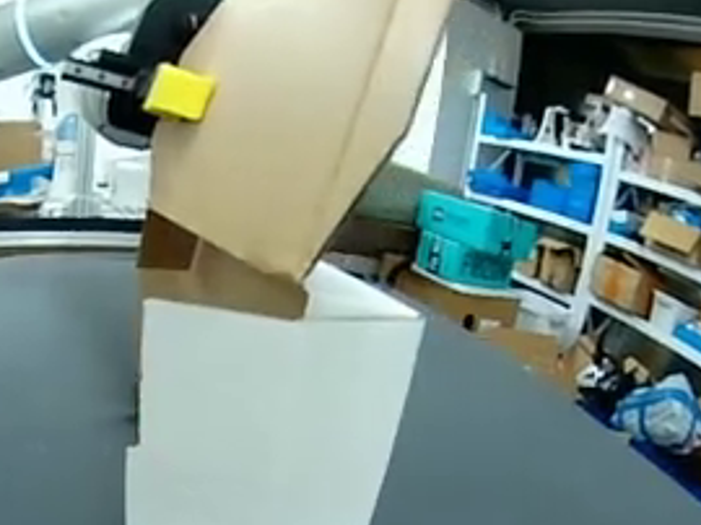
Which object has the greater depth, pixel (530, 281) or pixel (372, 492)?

pixel (530, 281)

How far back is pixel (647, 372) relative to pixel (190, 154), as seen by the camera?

90.0 inches

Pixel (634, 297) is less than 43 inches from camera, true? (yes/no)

no

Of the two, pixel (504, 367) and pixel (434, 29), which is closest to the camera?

pixel (434, 29)

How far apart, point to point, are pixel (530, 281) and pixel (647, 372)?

35.2 inches

